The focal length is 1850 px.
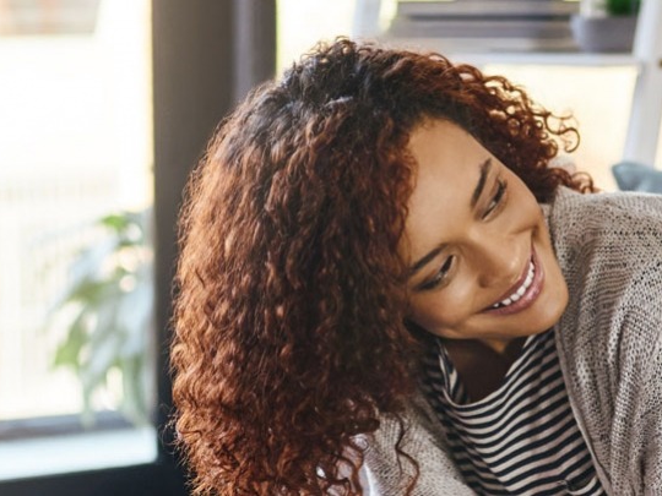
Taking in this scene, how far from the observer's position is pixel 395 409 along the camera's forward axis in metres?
1.61

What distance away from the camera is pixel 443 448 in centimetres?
168

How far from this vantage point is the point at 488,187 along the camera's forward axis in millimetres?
1473

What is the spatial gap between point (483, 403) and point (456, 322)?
0.46ft

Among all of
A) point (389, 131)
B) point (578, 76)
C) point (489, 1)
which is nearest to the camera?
point (389, 131)

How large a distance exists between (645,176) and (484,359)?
482 mm

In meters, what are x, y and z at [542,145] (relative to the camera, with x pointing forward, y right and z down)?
(1.67, 0.19, -0.09)

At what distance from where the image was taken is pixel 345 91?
153cm

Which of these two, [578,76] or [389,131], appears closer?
[389,131]

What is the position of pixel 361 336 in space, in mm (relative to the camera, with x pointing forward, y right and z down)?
(1524, 25, 73)

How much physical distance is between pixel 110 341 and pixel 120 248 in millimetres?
158

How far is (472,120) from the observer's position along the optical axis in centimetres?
159

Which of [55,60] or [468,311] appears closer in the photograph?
[468,311]

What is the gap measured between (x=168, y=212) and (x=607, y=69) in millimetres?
695

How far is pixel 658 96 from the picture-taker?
2.41m

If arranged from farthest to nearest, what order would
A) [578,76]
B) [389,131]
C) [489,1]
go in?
[578,76] > [489,1] > [389,131]

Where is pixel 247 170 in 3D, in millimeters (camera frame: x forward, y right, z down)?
(1539, -69, -64)

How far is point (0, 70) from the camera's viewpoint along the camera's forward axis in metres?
2.84

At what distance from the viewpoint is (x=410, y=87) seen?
5.00ft

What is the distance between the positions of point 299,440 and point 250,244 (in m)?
0.18

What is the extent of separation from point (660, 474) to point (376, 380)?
249 mm

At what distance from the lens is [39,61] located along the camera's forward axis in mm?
2857
